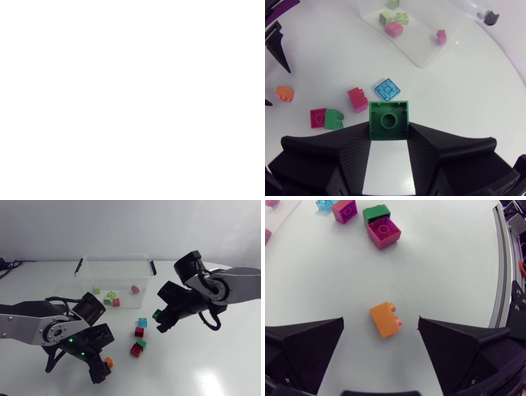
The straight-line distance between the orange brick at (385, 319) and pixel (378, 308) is 0.5 in.
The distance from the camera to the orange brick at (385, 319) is 4.6 in.
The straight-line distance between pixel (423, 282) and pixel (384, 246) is 2.7 in.
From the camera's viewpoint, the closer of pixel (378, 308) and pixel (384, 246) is pixel (378, 308).
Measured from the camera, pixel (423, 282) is 6.2 in away.
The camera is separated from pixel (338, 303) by 5.5 in.
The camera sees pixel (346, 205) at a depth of 4.7 in.
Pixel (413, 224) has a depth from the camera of 6.4 in.
